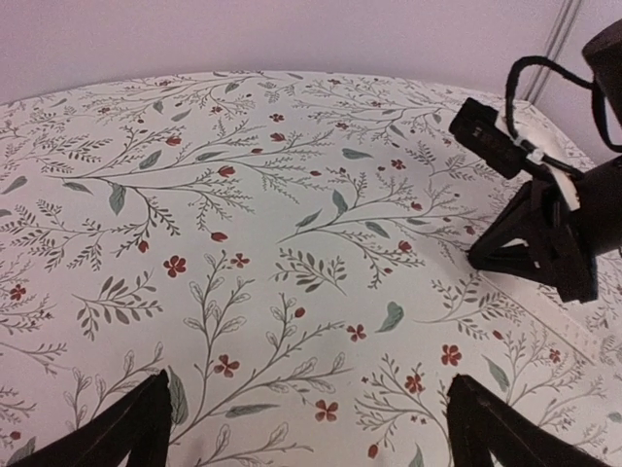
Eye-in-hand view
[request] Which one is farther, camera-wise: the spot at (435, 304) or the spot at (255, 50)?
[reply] I'd go with the spot at (255, 50).
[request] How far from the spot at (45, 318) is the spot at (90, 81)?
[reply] ~37.0 cm
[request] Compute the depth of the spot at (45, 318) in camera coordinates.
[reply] That's 16.8 cm.
